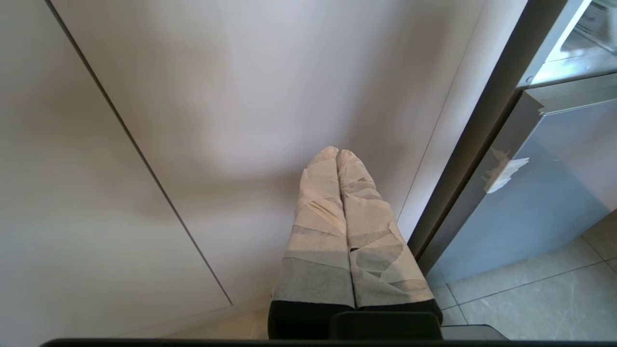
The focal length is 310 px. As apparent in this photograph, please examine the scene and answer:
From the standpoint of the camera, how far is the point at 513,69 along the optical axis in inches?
18.25

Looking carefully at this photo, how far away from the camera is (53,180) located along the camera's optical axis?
0.360 metres

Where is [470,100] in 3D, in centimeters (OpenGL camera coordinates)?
(24.5, 11.5, -47.6)

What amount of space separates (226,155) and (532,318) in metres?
1.131

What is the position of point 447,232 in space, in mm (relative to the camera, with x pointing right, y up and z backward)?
(330, -133, -745)

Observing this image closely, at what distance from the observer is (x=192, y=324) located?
845 millimetres

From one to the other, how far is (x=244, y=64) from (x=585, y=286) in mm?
1338

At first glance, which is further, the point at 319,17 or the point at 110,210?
the point at 110,210

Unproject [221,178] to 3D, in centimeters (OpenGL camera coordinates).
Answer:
(-12.3, -0.2, -44.4)

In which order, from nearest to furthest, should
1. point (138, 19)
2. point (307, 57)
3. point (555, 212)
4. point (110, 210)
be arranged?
point (138, 19) → point (307, 57) → point (110, 210) → point (555, 212)

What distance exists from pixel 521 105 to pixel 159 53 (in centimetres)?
49.9

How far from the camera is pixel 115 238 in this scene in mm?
473

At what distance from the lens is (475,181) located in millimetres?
610

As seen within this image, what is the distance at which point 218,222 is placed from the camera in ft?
1.706

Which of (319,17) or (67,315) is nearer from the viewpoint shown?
(319,17)

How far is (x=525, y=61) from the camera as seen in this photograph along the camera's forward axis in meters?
0.442

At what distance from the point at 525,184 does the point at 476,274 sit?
1.980 feet

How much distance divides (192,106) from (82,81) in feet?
0.325

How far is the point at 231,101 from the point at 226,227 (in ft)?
0.843

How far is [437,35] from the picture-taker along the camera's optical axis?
0.366 m

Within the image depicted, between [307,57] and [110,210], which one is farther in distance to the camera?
[110,210]

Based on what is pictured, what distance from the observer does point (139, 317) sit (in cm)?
71.1

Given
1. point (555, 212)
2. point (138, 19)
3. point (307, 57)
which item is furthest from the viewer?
point (555, 212)
